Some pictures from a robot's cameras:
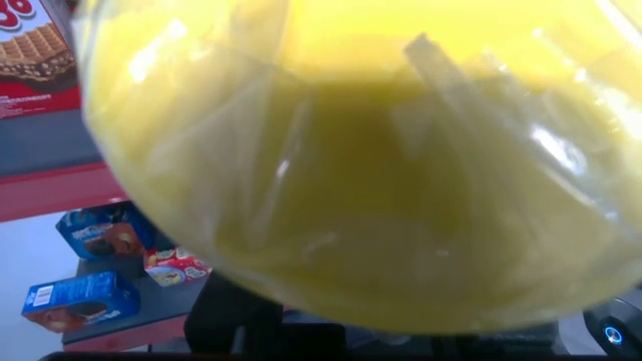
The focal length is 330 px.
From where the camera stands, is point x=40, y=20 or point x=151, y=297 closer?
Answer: point x=40, y=20
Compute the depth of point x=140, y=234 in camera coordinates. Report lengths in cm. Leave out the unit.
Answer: 60.0
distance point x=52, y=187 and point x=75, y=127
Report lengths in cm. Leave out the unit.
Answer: 6.2
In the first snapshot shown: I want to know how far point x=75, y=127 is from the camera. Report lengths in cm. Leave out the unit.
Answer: 31.7
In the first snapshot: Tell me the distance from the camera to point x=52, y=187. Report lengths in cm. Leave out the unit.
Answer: 29.4
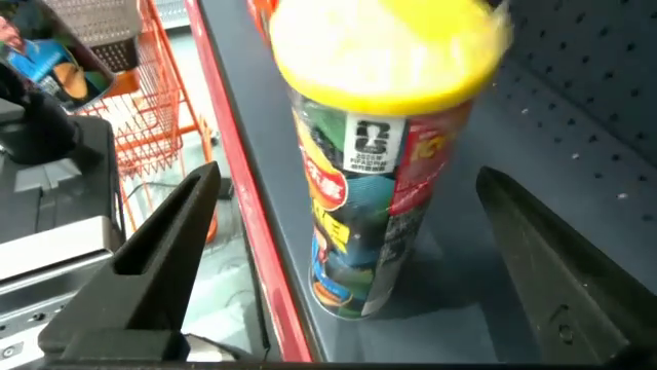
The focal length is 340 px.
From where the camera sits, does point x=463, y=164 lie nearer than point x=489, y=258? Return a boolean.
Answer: false
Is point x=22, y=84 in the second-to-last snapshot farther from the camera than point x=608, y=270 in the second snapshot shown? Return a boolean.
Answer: true
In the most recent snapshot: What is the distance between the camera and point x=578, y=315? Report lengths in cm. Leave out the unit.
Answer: 7.2
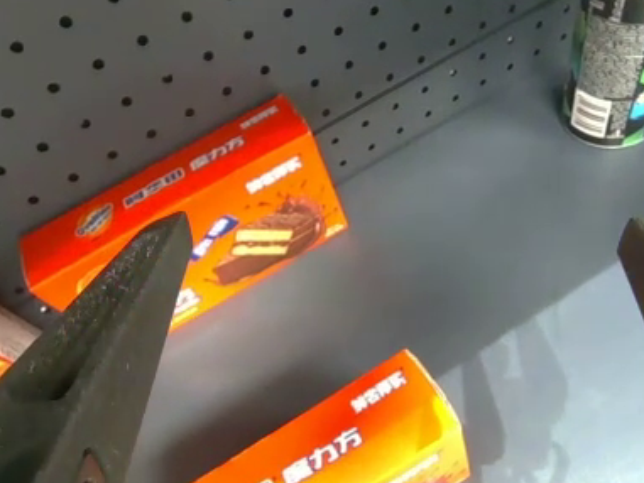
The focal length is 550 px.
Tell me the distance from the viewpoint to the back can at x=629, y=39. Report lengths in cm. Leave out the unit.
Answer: 29.8
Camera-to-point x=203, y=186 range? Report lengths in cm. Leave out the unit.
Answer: 31.0
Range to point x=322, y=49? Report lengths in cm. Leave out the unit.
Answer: 33.5
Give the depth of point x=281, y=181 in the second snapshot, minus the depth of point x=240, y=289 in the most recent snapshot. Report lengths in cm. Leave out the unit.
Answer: -5.2
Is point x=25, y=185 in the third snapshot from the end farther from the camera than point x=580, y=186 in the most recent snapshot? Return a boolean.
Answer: false
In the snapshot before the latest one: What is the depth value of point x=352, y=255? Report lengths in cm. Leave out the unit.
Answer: 16.1
